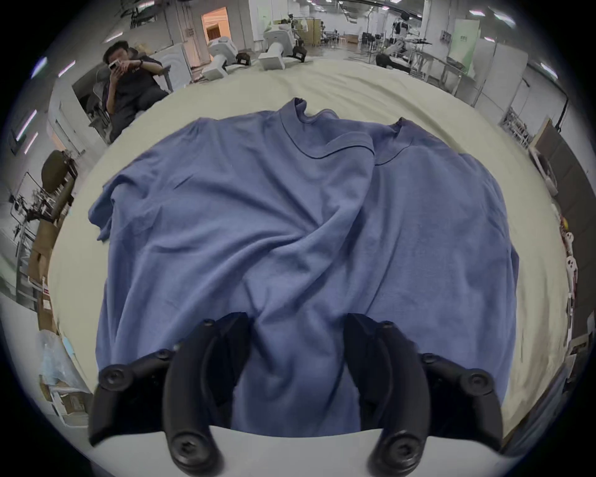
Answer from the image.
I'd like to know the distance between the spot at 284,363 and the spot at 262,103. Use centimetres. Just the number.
34.4
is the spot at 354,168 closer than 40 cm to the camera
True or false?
True.
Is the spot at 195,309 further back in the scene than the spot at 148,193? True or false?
False.
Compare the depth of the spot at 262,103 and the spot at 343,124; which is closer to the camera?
spot at 343,124
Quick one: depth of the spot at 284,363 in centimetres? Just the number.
12.1
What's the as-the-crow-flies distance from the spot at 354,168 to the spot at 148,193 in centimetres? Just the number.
27.5
